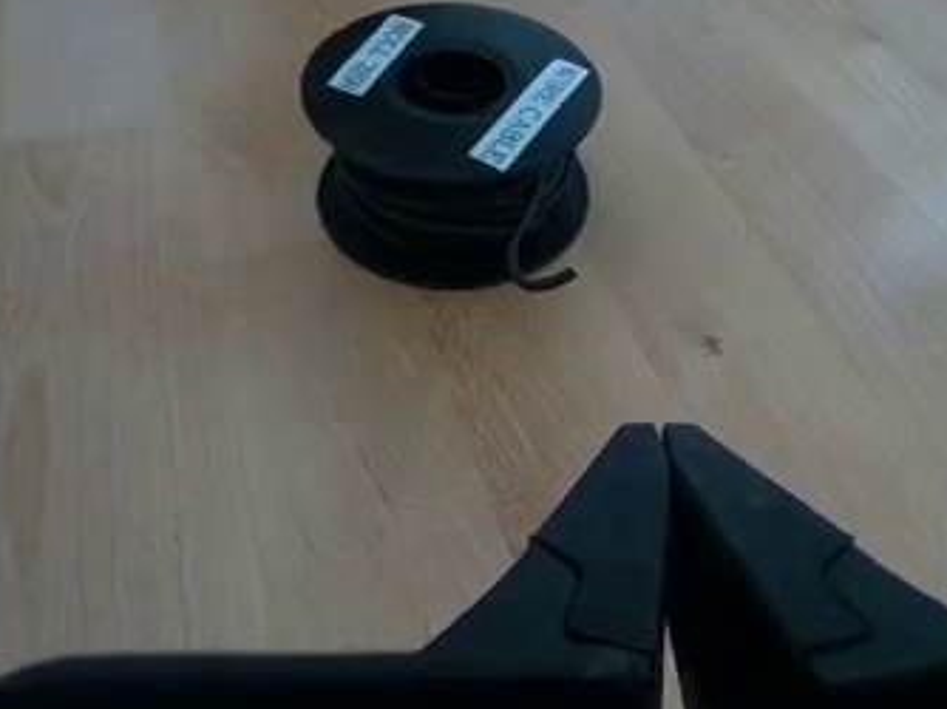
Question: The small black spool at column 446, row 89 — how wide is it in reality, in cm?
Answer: 5.1

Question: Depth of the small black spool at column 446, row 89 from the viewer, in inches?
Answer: 8.5

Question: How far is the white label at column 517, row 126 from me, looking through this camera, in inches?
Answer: 7.9

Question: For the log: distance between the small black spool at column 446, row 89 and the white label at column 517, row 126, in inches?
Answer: 1.0

